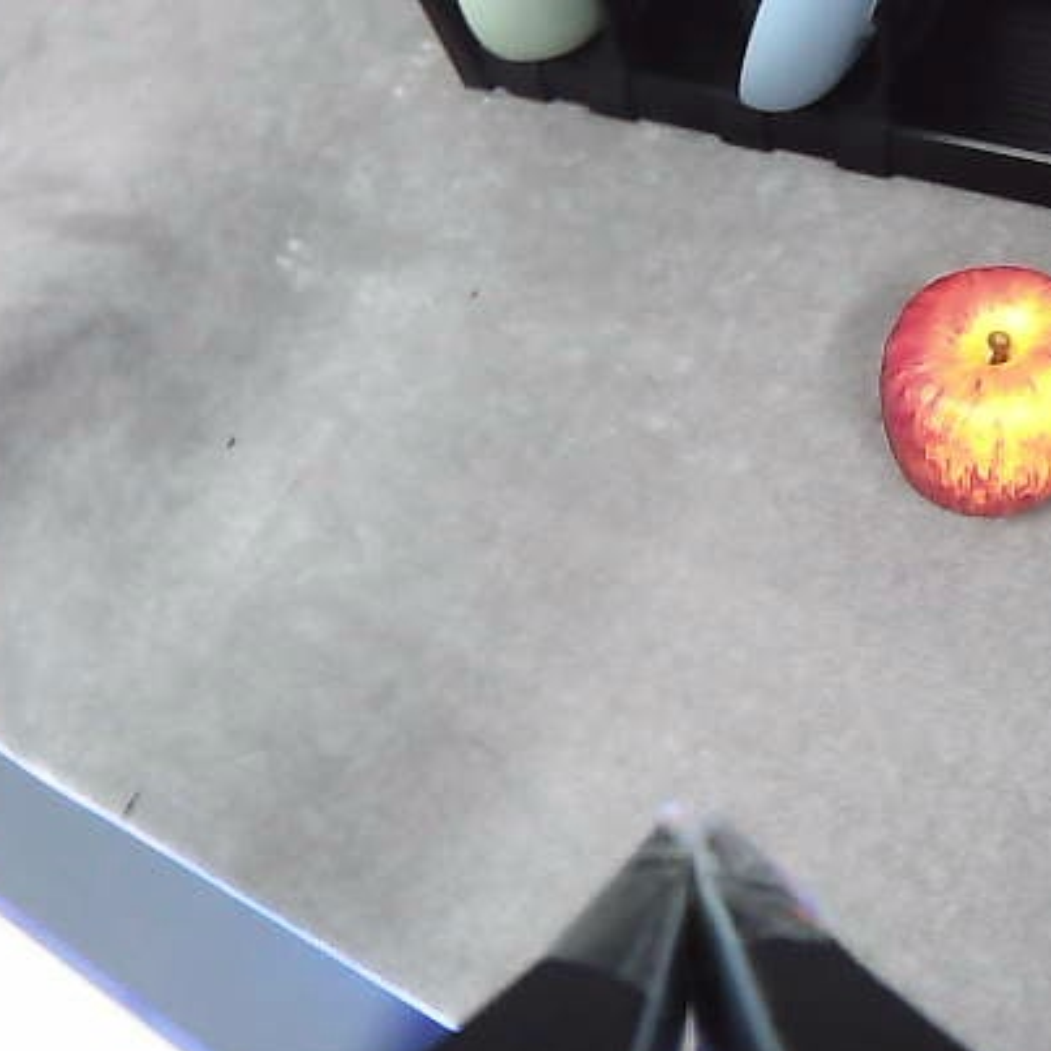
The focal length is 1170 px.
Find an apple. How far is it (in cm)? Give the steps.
Location: (994, 366)
Edges: (993, 267), (993, 515)
Span in the image = 515 - 267 = 248 px
True span ≈ 7.7 cm
Depth = focal length × true span / span in the image = 1170 × 7.7 / 248 = 36.3 cm
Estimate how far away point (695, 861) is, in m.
0.118
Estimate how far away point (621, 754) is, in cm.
40.2
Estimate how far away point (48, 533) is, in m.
0.513
